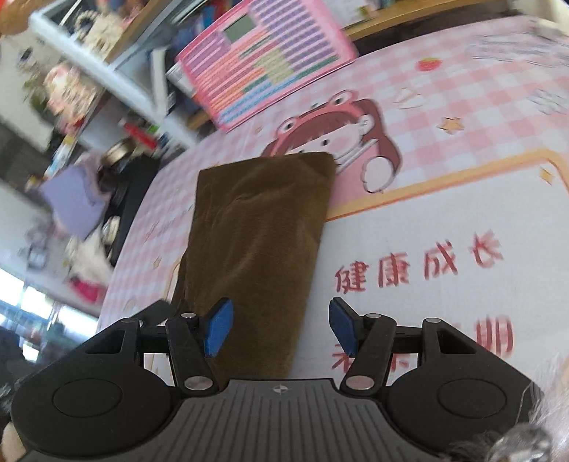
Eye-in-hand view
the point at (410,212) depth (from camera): 21.5 centimetres
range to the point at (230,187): 27.8 centimetres
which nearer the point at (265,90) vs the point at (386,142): The point at (386,142)
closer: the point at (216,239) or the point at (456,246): The point at (456,246)
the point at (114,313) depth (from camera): 49.3 centimetres
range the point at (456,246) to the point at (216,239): 20.6 centimetres
